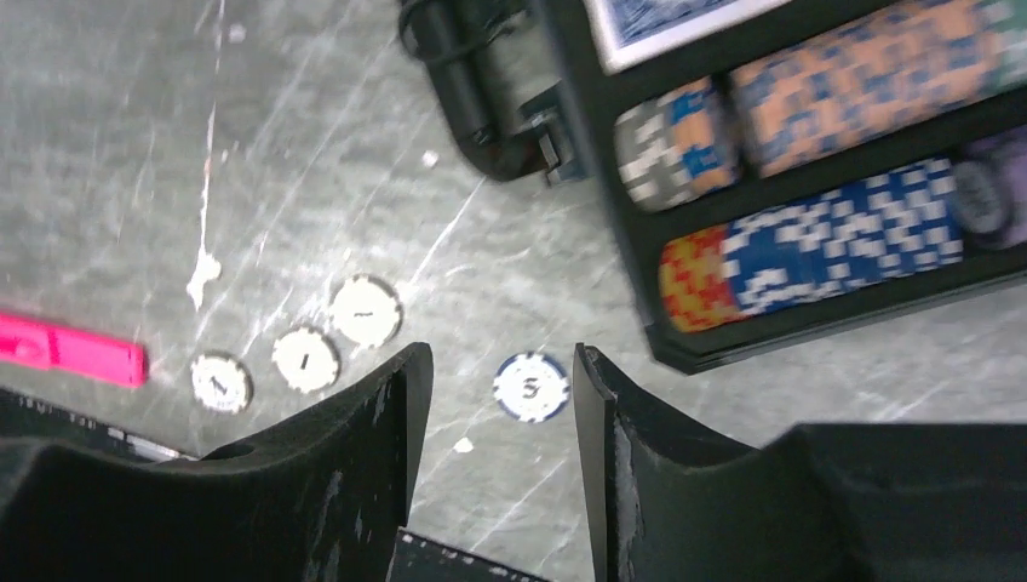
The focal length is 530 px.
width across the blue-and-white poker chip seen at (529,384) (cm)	3.9
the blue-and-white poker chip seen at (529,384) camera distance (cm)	28.2
